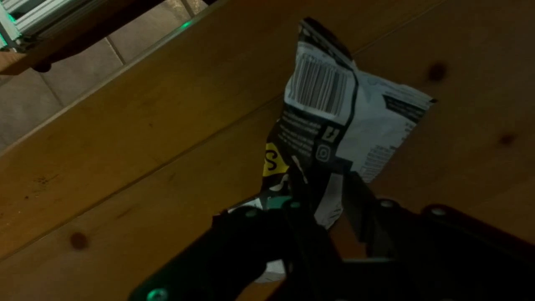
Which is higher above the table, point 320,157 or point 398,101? point 320,157
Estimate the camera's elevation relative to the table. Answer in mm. 245 mm
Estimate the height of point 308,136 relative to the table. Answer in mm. 69 mm
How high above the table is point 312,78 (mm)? 70 mm
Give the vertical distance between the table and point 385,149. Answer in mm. 48 mm
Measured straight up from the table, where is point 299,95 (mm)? 69 mm
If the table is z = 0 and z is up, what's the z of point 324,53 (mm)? 68 mm
